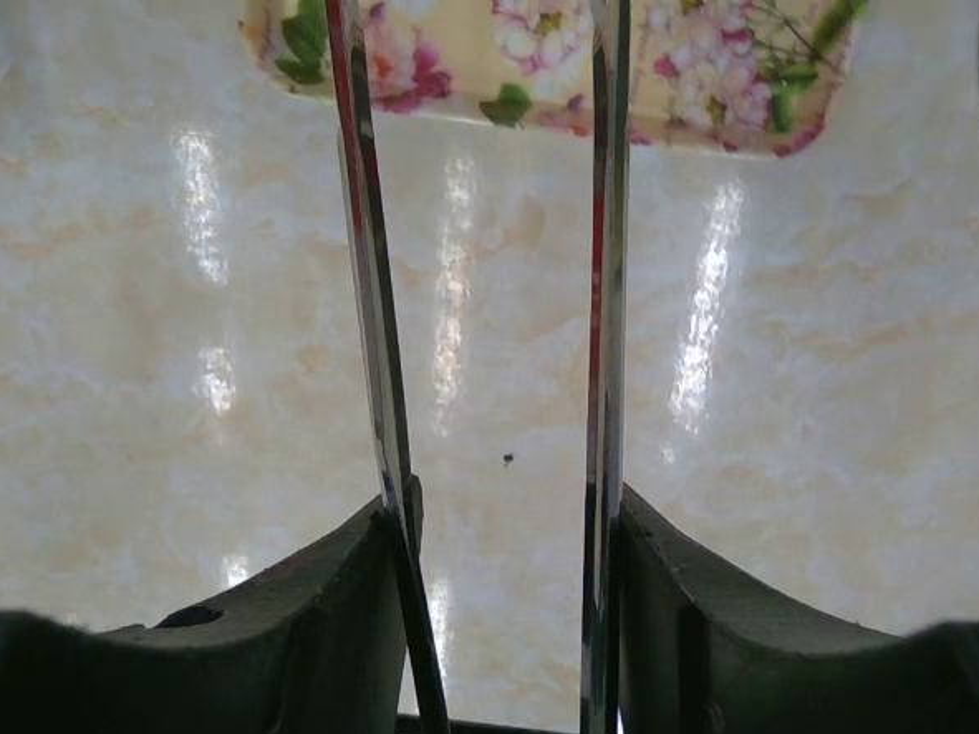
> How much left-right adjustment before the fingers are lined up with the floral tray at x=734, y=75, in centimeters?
Looks like 8.1 centimeters to the right.
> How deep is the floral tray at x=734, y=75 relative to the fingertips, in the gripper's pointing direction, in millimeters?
164 millimeters from the fingertips.
